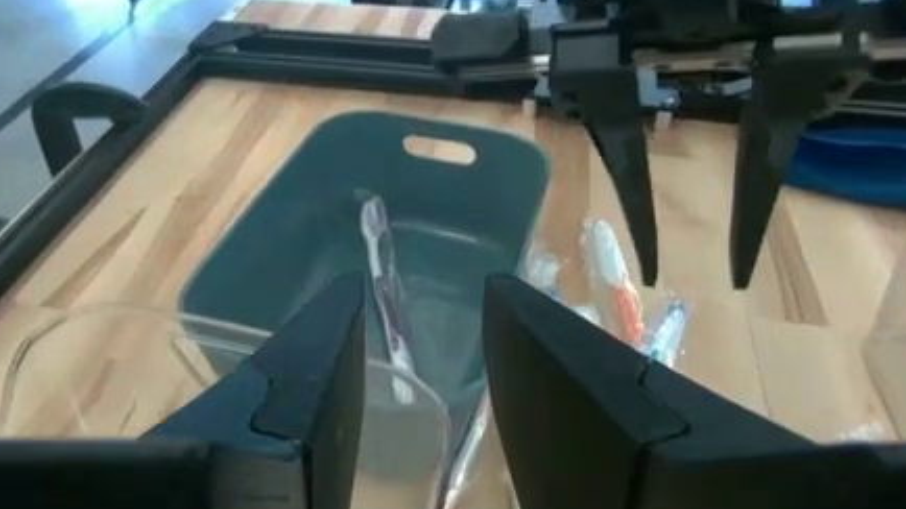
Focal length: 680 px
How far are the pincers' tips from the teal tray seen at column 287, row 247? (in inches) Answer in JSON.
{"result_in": 11.4}
